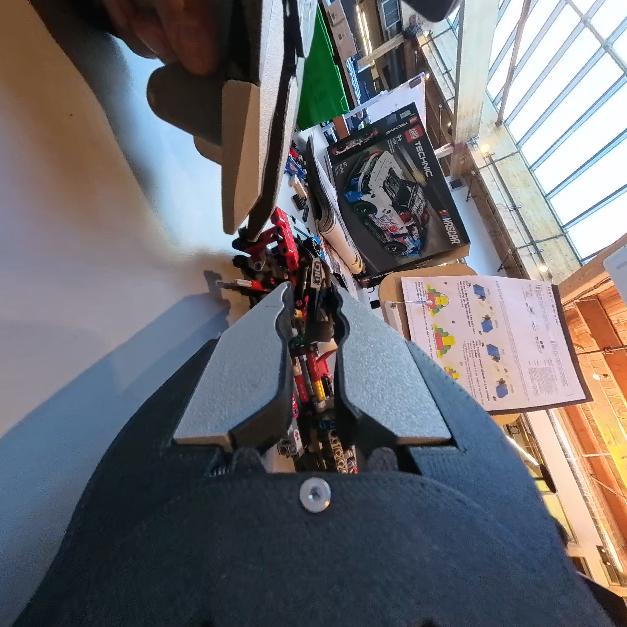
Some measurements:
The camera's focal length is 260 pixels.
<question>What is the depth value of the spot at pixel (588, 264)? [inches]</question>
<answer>133.9</answer>
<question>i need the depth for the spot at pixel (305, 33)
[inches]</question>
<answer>6.0</answer>
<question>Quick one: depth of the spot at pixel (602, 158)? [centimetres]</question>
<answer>487.0</answer>
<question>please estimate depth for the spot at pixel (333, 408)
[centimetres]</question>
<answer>21.7</answer>
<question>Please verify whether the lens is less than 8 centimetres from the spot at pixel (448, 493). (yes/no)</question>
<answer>Yes.</answer>
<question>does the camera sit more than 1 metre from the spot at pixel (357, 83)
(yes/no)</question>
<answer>Yes.</answer>
